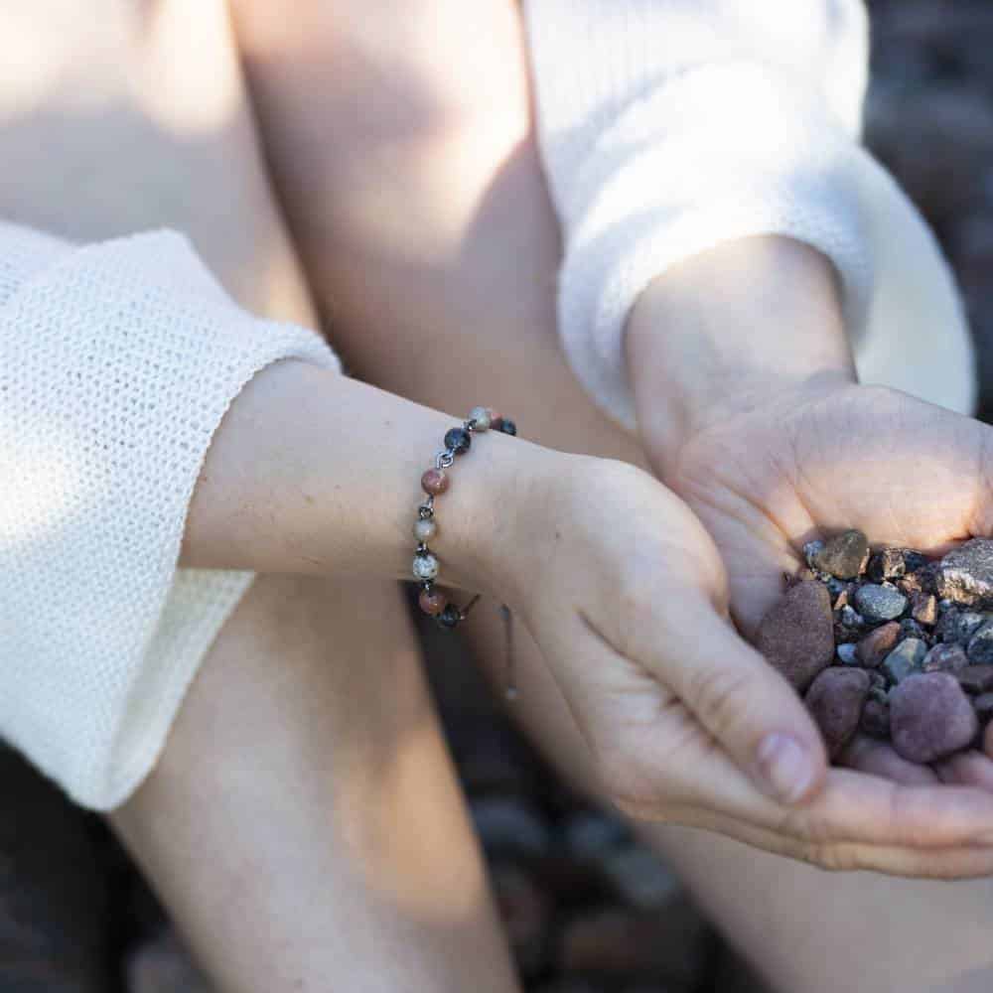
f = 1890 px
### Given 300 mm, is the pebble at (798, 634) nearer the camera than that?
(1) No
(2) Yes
(1) No

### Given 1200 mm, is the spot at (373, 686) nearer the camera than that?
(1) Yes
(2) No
(1) Yes

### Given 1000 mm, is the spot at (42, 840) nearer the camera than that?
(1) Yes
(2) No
(1) Yes

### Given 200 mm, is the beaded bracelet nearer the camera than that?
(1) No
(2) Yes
(1) No

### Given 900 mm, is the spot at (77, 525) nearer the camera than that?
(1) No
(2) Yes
(2) Yes

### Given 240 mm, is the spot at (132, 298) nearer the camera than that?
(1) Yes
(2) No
(2) No

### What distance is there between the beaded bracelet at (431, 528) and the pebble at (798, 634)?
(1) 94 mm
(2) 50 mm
(1) 94 mm

